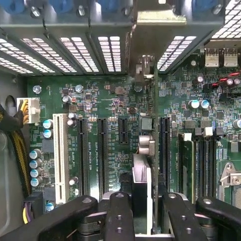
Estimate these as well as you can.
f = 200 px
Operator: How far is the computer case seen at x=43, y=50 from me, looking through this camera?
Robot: It's about 12.4 centimeters away.
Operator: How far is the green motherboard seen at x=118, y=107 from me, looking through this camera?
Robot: It's about 19.9 centimeters away.
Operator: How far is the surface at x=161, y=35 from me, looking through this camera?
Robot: It's about 10.1 centimeters away.
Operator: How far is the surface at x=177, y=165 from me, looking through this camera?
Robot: It's about 19.8 centimeters away.
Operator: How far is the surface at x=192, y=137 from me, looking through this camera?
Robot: It's about 18.3 centimeters away.
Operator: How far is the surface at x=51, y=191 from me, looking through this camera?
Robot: It's about 19.8 centimeters away.
